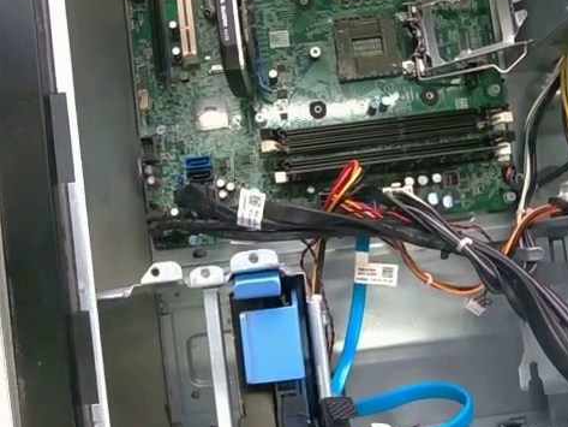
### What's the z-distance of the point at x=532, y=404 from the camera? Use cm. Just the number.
31.4

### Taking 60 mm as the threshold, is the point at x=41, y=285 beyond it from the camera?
yep

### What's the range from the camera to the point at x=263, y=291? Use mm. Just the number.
168

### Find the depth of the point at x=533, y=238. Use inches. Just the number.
11.5

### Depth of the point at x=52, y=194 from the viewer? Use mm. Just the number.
159

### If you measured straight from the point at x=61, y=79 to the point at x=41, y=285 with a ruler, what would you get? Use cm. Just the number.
7.1

